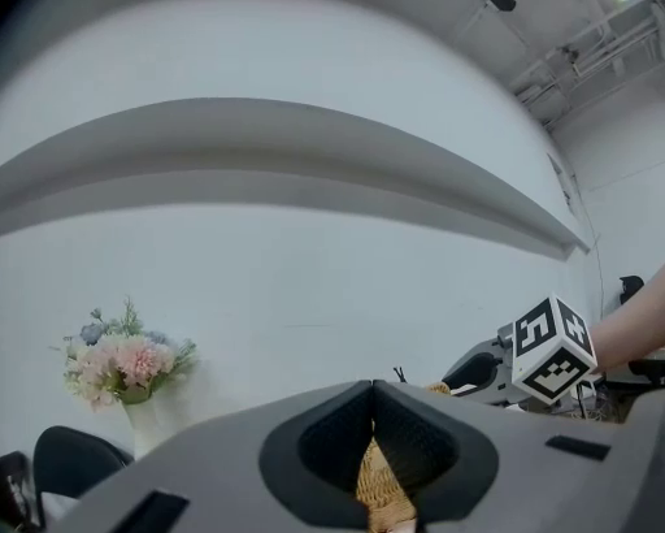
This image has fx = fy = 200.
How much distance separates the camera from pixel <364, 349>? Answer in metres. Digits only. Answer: 0.436
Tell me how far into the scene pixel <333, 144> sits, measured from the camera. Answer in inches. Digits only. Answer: 18.5
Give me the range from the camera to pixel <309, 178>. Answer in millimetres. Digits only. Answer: 507
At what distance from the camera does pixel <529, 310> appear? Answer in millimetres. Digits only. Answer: 144
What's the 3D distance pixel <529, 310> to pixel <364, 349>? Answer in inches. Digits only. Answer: 14.1
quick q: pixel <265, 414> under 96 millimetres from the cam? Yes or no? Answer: Yes.
